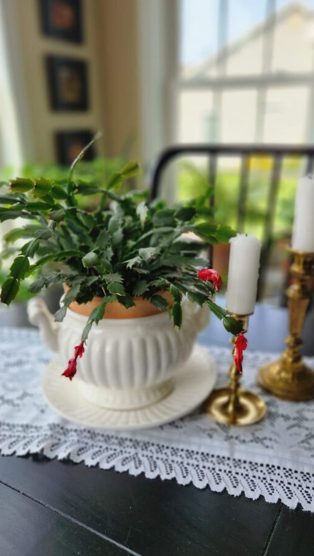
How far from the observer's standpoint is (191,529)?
457 millimetres

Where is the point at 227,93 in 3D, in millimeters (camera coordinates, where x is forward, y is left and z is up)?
(2325, -391, 1015)

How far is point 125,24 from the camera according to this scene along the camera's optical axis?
2349mm

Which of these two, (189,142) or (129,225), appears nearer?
(129,225)

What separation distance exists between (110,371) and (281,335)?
1.52 feet

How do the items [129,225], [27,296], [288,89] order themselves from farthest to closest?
[288,89] > [27,296] > [129,225]

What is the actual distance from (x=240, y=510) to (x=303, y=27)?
230cm

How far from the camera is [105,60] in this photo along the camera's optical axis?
247cm

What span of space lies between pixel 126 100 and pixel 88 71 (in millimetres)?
258

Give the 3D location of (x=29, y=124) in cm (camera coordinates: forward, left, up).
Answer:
(206, 62, 74)

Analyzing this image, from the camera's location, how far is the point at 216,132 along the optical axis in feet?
7.93

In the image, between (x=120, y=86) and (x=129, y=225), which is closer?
(x=129, y=225)

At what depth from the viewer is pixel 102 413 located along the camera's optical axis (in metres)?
0.61

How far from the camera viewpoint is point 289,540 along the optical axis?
442 millimetres

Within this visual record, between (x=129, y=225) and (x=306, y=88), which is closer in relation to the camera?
(x=129, y=225)

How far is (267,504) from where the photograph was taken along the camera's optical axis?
0.48 metres

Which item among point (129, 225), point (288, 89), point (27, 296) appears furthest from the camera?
point (288, 89)

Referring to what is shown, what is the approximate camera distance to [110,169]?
2.12m

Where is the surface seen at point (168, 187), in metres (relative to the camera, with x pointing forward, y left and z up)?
(2.58, -0.07, 0.56)

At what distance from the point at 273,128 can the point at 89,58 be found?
1104mm

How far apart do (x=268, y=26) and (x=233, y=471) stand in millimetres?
2293

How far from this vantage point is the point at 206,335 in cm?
90

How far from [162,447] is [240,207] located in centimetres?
91
